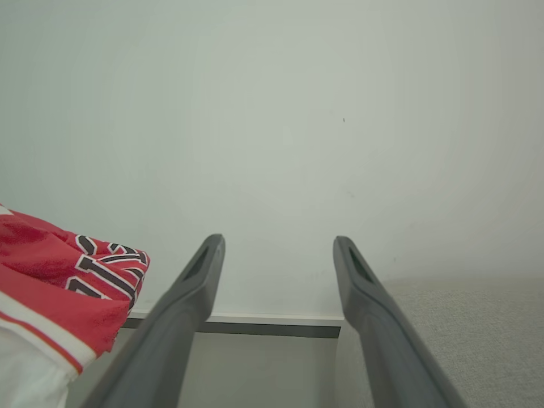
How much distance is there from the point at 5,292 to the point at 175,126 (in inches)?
21.65

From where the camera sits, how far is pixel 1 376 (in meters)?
0.144

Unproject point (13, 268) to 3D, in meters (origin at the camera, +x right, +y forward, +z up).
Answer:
(-0.177, 0.185, -0.044)

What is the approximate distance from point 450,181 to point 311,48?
0.424 metres

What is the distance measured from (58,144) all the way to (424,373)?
0.874 metres

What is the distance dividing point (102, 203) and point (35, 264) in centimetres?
60.3

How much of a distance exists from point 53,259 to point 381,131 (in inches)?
23.83

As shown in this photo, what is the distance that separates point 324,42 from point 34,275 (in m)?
0.607

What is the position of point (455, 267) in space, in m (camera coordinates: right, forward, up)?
(0.476, 0.678, -0.162)

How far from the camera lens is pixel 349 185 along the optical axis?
2.131 ft

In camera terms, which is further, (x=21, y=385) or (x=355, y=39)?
(x=355, y=39)

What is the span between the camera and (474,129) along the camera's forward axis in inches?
22.99

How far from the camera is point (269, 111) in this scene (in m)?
0.627

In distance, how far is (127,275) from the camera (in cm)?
24.2

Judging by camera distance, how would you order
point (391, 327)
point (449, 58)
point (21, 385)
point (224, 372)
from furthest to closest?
point (224, 372) > point (449, 58) > point (21, 385) > point (391, 327)

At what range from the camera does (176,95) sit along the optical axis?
640mm

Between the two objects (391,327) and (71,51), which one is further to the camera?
(71,51)

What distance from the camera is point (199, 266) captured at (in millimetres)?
92

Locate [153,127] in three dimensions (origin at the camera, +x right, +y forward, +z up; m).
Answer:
(-0.276, 0.664, 0.178)

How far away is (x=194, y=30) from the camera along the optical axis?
600 millimetres

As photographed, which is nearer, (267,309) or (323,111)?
(323,111)

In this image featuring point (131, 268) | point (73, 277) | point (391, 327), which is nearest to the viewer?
point (391, 327)

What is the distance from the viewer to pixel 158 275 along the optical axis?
0.776 m
